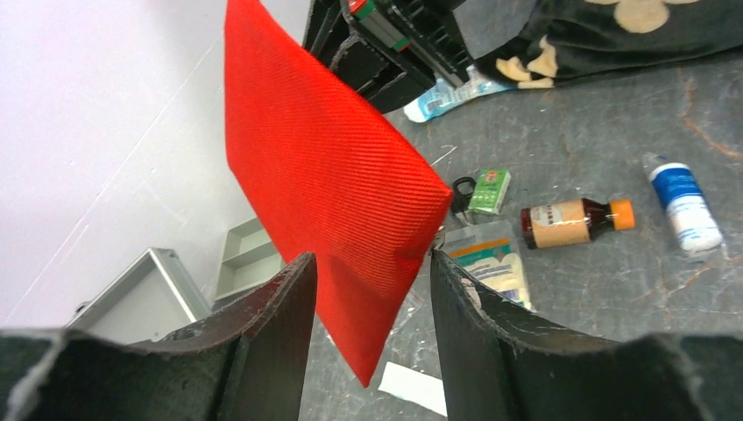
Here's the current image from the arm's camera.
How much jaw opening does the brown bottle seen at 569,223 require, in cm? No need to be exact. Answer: Approximately 4 cm.
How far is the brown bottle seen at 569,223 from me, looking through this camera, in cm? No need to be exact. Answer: Looks like 37 cm.
